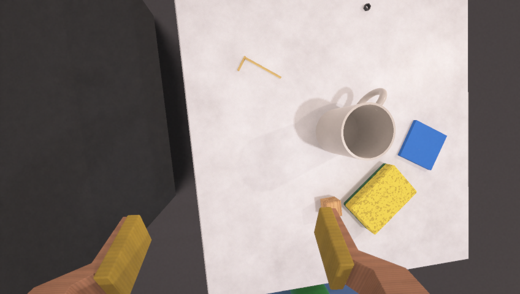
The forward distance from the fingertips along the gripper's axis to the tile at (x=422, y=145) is 24.2 cm.
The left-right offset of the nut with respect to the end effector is 21.3 cm to the right.
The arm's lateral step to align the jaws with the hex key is 2.5 cm to the right.
